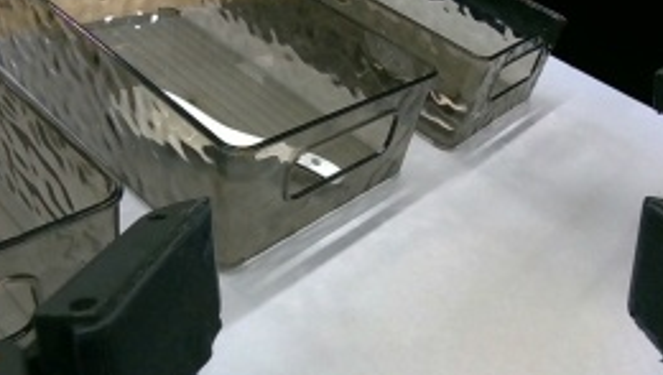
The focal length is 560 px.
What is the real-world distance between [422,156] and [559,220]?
0.103 m

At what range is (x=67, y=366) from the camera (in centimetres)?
6.8

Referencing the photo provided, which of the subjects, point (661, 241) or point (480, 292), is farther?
point (480, 292)

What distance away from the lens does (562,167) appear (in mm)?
411

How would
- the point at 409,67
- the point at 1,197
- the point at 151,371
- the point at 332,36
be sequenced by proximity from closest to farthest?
the point at 151,371 < the point at 1,197 < the point at 409,67 < the point at 332,36

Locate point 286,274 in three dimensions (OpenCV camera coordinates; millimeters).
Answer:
(-22, 44, 282)

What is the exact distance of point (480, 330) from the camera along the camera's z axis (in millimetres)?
276

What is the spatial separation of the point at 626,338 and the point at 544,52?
0.815 feet

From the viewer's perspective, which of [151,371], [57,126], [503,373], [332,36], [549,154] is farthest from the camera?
[549,154]

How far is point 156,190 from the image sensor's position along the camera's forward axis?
28.4cm

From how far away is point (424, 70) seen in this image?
32.4 cm

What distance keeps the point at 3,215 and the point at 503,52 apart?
303 mm

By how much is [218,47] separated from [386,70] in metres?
0.161

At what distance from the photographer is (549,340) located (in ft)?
0.910

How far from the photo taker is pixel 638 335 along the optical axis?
29.0 cm

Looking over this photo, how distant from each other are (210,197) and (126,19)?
0.865ft

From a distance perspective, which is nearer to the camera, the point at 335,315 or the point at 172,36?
the point at 335,315

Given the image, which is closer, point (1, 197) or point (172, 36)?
point (1, 197)

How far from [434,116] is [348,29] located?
8.8 cm

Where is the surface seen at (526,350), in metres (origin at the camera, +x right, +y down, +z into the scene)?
(0.099, 0.082, 0.270)

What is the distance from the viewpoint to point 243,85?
408mm

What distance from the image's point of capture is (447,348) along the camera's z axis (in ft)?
0.863

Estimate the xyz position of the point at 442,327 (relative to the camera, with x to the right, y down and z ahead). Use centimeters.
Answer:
(5.6, 7.0, 27.2)
